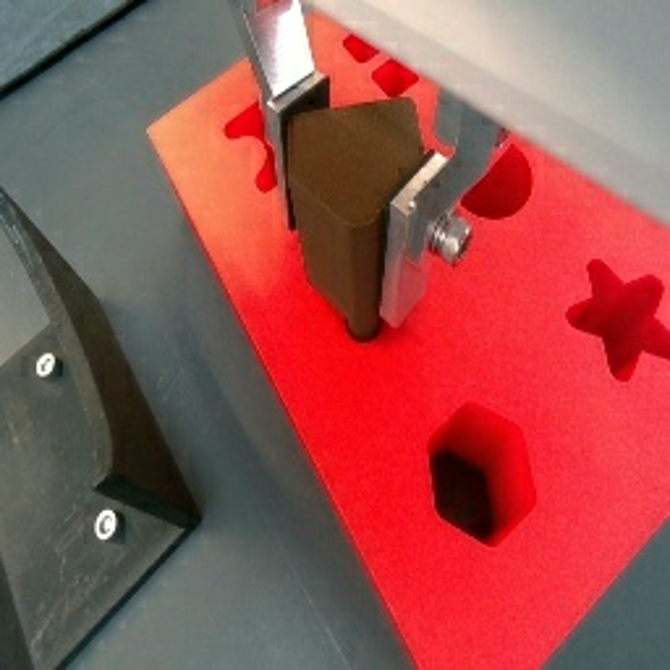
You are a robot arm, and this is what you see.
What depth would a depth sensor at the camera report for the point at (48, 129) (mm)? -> Approximately 279 mm
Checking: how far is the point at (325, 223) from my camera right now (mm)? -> Approximately 121 mm
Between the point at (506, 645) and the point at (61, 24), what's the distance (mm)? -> Approximately 390 mm
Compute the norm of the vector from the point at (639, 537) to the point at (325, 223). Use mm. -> Approximately 121 mm
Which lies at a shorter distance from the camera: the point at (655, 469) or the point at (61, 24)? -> The point at (655, 469)
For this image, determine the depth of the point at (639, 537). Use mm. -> Approximately 125 mm
